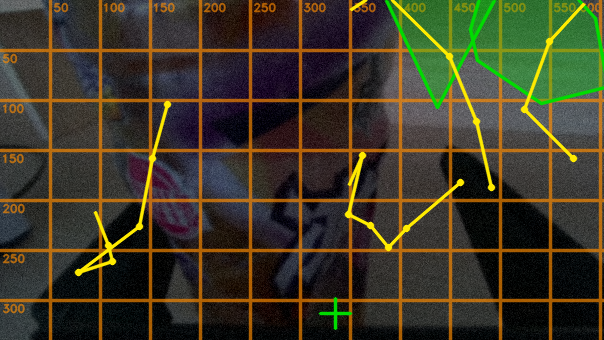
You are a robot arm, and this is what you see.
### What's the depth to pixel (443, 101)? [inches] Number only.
14.0

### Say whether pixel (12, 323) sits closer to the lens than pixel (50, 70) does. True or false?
true

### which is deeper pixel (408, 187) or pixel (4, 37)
pixel (4, 37)

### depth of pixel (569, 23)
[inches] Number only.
11.2

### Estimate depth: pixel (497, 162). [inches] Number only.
11.7

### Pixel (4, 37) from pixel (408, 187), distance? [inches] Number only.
19.7

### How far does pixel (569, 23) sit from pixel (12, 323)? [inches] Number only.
20.2

